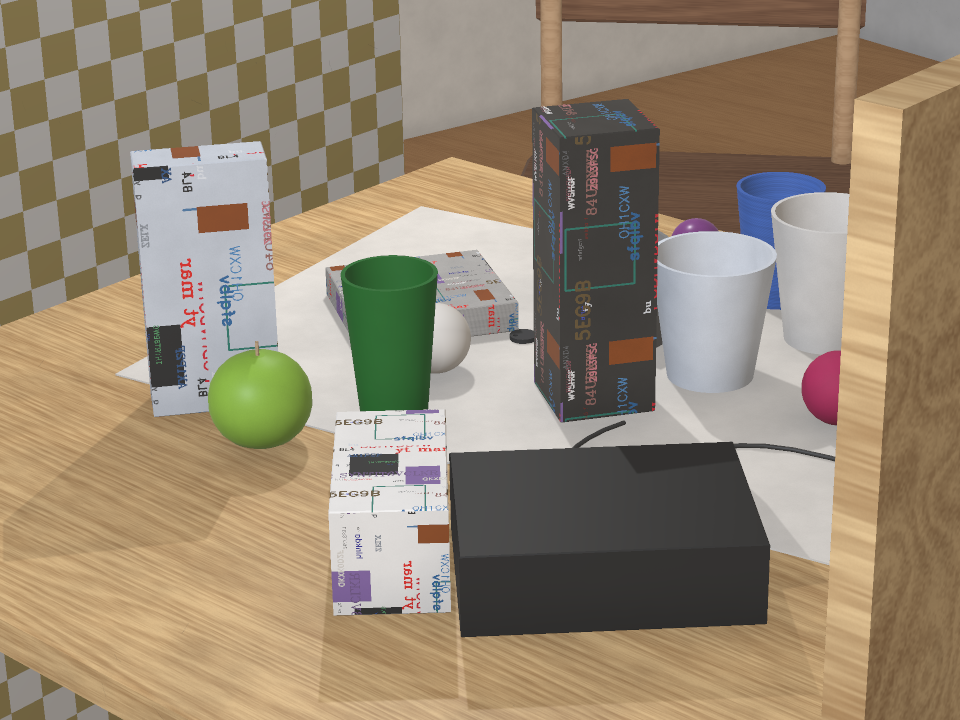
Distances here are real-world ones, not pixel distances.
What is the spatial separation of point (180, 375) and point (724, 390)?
1.280 ft

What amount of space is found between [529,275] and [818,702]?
2.155 ft

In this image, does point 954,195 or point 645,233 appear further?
point 645,233

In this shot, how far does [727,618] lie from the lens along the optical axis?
1.30 m

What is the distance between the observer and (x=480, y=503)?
4.388 ft

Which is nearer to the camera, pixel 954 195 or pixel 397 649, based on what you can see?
pixel 954 195

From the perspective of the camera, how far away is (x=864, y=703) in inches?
34.63

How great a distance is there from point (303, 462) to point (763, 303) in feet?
1.14

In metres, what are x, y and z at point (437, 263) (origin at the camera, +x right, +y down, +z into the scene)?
(-0.034, -0.077, 1.779)

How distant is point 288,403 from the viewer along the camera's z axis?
150.4 centimetres

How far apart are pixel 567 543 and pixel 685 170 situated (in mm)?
1626

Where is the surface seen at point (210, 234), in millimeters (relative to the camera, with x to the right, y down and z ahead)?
(-186, -87, 1535)

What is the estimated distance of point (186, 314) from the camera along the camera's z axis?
5.102 feet

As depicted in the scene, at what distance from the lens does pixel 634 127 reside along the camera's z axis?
1.49 meters

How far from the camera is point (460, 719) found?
4.014ft

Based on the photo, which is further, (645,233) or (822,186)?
(822,186)

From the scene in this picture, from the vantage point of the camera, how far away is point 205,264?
5.062 feet
